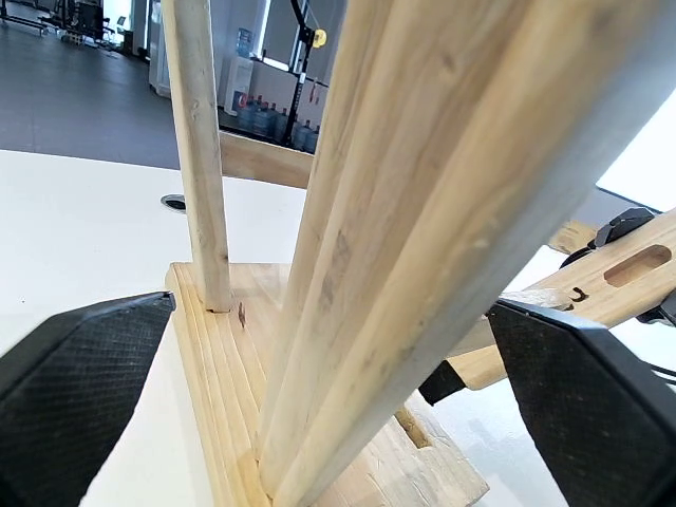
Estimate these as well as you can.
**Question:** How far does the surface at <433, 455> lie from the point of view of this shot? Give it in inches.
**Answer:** That's 7.2 inches.

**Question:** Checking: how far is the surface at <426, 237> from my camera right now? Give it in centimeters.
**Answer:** About 6.3 centimeters.

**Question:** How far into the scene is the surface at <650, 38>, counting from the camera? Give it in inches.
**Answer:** Its depth is about 1.7 inches.

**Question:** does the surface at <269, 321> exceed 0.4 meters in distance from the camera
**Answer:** nope

